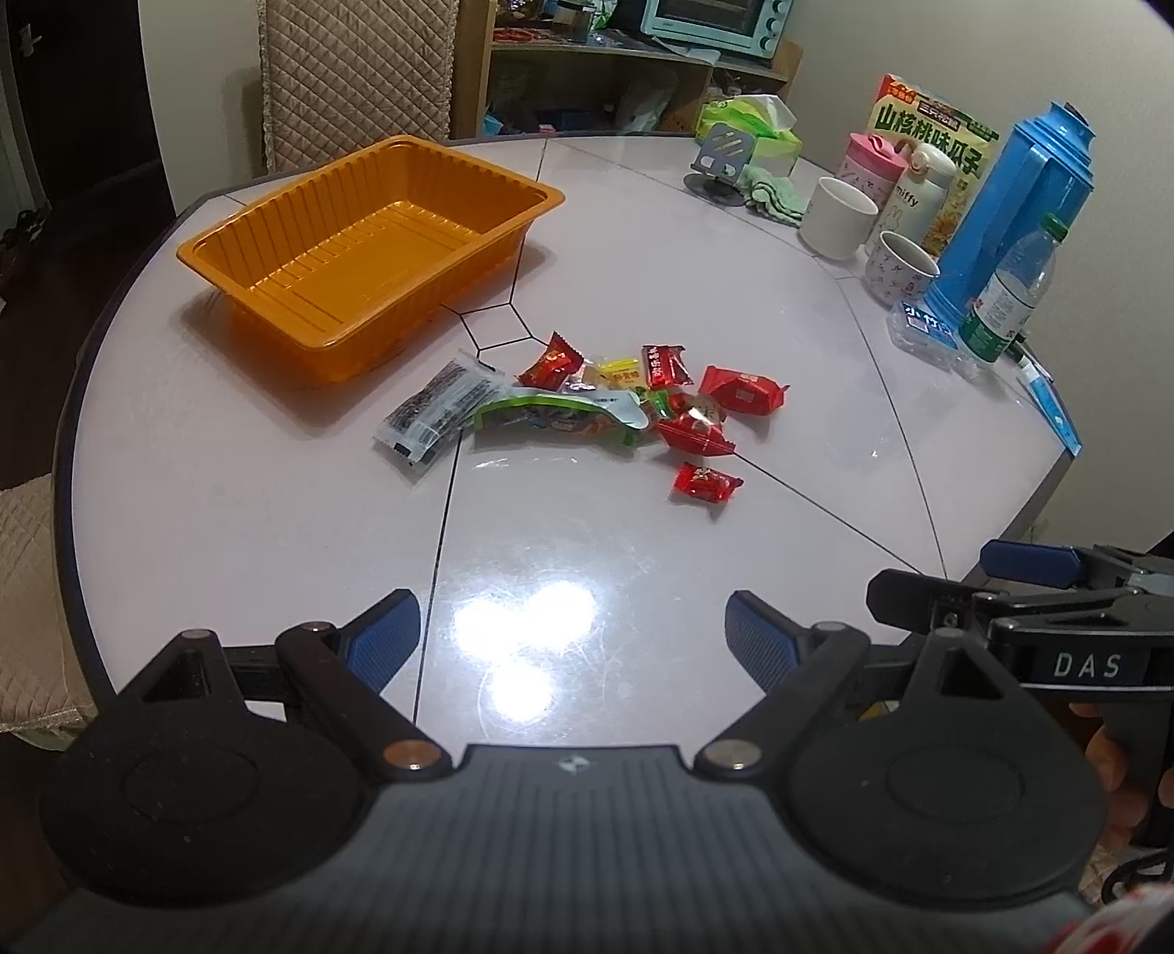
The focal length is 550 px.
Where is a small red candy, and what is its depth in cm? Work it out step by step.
Position in the image: (711, 485)
Endpoints: (677, 474), (733, 492)
Size in the image = sqrt((733 - 677)^2 + (492 - 474)^2) = 59 px
Real size: about 3.9 cm
Depth = focal length * real size / size in the image = 550 * 3.9 / 59 = 36.4 cm
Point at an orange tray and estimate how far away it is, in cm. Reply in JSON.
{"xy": [340, 266], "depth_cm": 44.3}
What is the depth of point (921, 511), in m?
0.397
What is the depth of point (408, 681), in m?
0.268
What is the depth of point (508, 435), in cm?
37.0
